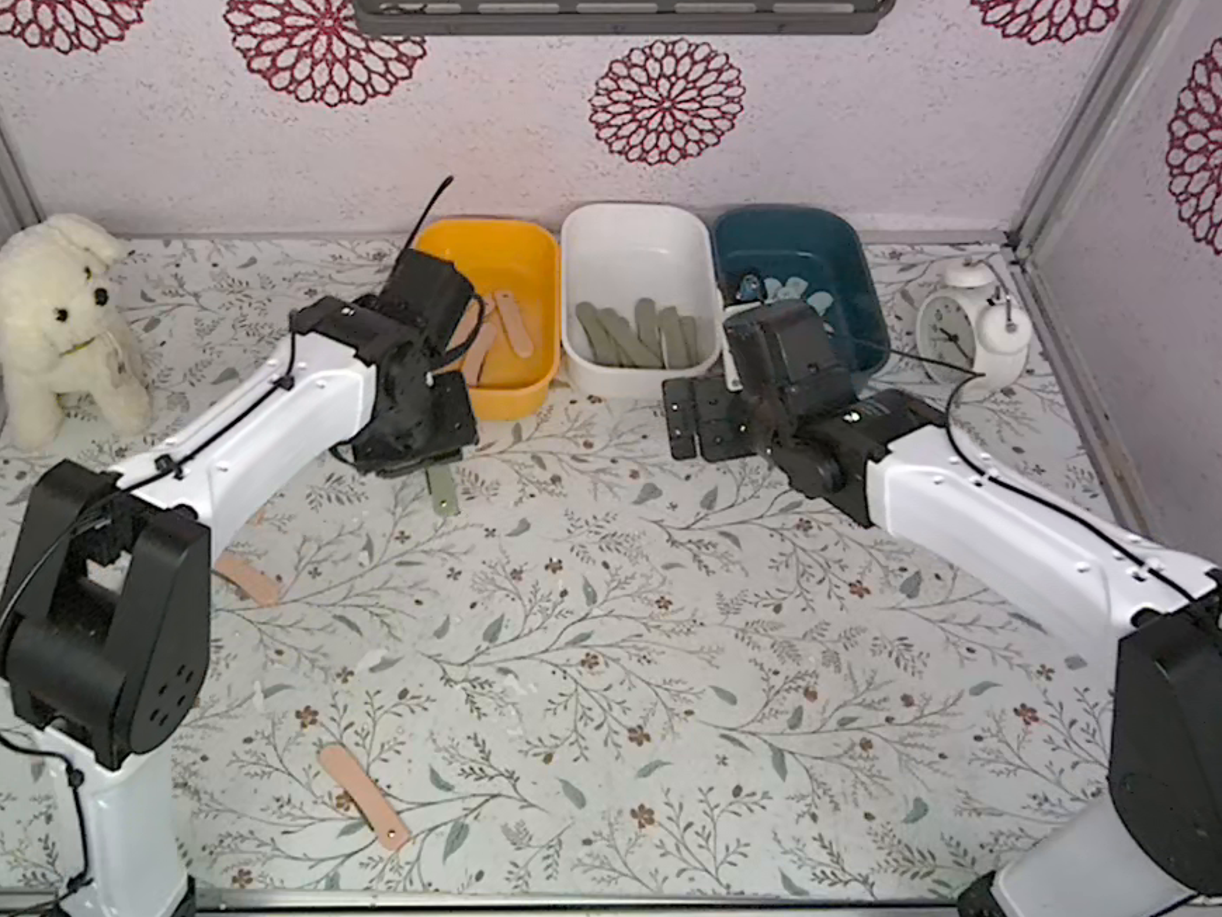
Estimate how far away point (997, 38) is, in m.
1.081
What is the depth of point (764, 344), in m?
0.703
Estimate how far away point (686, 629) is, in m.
0.932
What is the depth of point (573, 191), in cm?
123.8
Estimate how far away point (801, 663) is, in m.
0.912
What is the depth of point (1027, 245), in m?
1.267
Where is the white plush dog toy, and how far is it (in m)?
(63, 351), 0.963 m
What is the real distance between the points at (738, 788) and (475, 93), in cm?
72.4
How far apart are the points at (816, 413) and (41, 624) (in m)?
0.481
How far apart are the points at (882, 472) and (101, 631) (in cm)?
43.7
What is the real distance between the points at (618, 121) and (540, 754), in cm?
66.9
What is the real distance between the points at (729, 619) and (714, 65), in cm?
57.0
